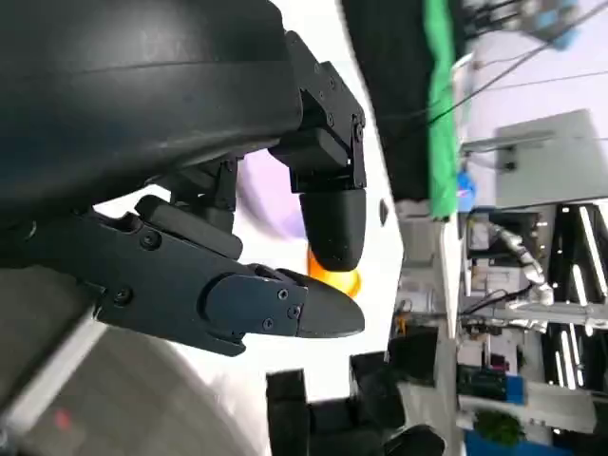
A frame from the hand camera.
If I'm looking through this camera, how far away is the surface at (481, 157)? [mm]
1587
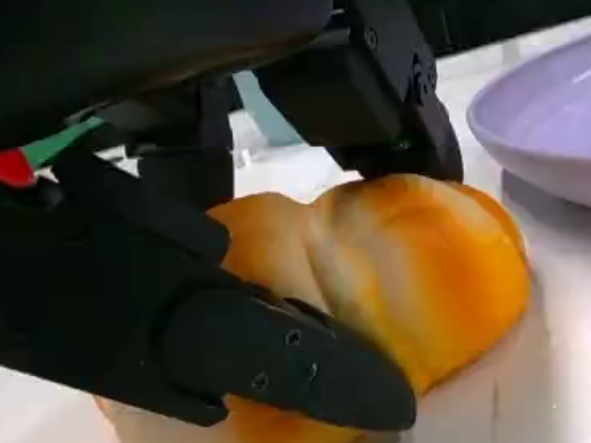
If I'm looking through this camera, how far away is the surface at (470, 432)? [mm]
126
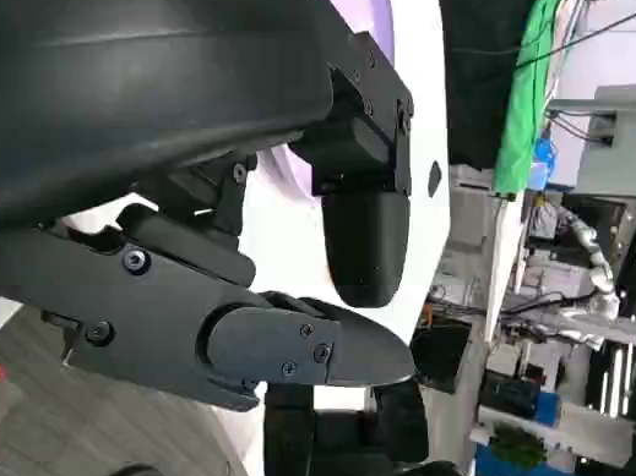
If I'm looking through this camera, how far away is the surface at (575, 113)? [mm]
1501
